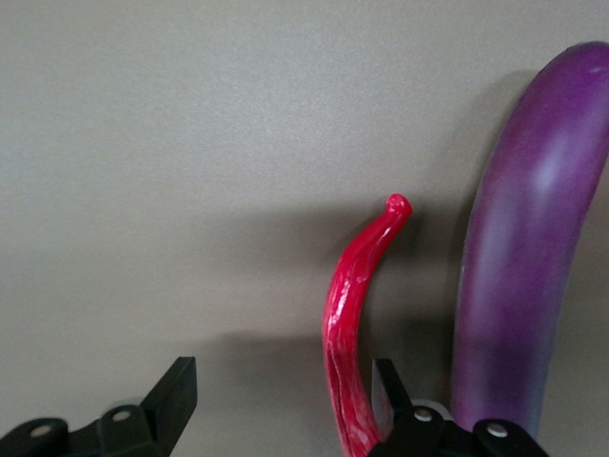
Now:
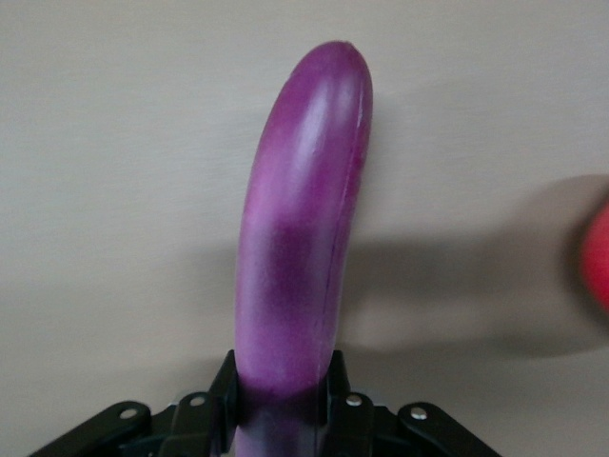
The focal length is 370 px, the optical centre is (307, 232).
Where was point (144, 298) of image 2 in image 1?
[229, 237]
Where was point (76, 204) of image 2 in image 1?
[163, 145]
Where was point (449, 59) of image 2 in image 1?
out of view
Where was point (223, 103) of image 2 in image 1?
[310, 41]
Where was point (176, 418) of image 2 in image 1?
on the gripper
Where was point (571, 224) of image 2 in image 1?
out of view
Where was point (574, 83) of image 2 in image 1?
out of view
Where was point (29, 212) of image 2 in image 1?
[118, 154]
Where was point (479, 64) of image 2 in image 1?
out of view
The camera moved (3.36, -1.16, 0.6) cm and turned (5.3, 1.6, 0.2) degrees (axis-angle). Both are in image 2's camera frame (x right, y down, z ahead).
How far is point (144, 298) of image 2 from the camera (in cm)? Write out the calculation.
Same point in image 1: (229, 237)
Lens distortion: small
Without the rotation = (229, 237) rotated by (-5.3, -1.6, -0.2) degrees = (218, 272)
Disparity in x = 218 - 144 = 74 px
Pixels from centre = 218 - 307 = -89 px
Depth = (focal length * move right - pixels from centre * move ahead) / disparity = (370 * 3.36 - (-89) * 0.6) / 74 = (1243.2 - (-53.4)) / 74 = 1296.6 / 74 = 17.5 cm
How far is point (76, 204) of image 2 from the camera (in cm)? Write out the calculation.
Same point in image 1: (163, 145)
Lens distortion: small
Without the rotation = (163, 145) rotated by (-5.3, -1.6, -0.2) degrees = (153, 180)
Disparity in x = 153 - 76 = 77 px
Pixels from centre = 153 - 307 = -154 px
Depth = (focal length * move right - pixels from centre * move ahead) / disparity = (370 * 3.36 - (-154) * 0.6) / 77 = (1243.2 - (-92.4)) / 77 = 1335.6 / 77 = 17.3 cm
